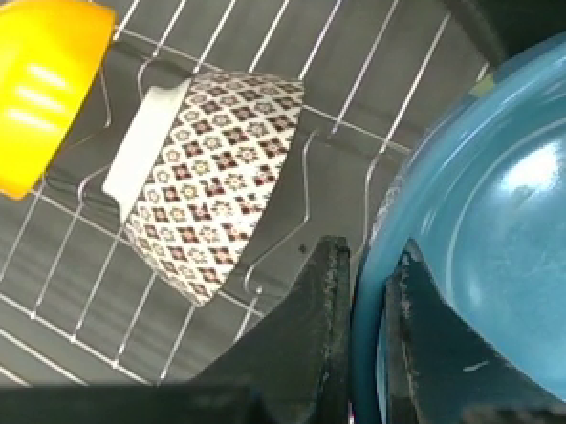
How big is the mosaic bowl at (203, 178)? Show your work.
Physical size: about 9.4 cm
Opposite edges: (148, 264), (244, 73)
Apparent size = sqrt((244 - 148)^2 + (264 - 73)^2) = 214 px
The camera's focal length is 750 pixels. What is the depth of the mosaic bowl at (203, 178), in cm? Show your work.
Distance from the camera = focal length * physical size / apparent size = 750 * 9.4 / 214 = 32.9 cm
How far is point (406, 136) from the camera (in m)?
0.412
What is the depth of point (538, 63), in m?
0.120
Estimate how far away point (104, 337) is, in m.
0.434
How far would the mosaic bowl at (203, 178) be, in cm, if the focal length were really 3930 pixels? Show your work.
Distance from the camera = focal length * physical size / apparent size = 3930 * 9.4 / 214 = 172.6 cm
